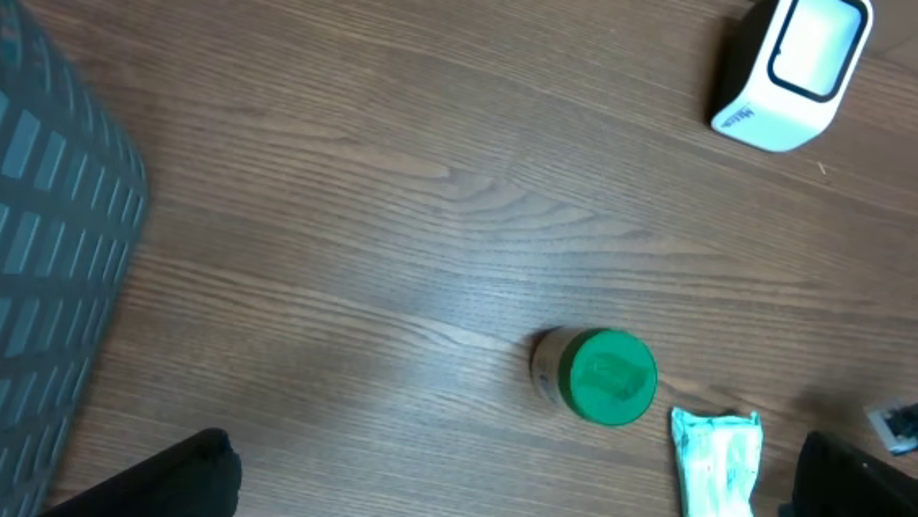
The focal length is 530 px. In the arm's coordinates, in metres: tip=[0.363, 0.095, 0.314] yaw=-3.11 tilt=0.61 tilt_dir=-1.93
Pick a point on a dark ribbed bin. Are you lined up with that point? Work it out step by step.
Dark ribbed bin: pixel (57, 163)
Spot straight below the gripper: (387, 358)
Gap right in the image ≈ -0.160 m
Gap up in the image ≈ 0.097 m
Image right, in the arm's axes = (cos(yaw), sin(yaw)) = (cos(-3.11), sin(-3.11)) = (-1.000, -0.032)
Image up, in the arm's axes = (-sin(yaw), cos(yaw)) = (0.032, -1.000)
Move = gap right · image right + gap up · image up = -0.160 · (-1.000, -0.032) + 0.097 · (0.032, -1.000) = (0.163, -0.092) m
Target = tip + move = (0.363, 0.095) + (0.163, -0.092) = (0.526, 0.003) m
Length of the move = √(0.163² + (-0.092)²) = 0.187 m
Lined up (within 0.02 m)? 0.187 ≥ 0.02, so no
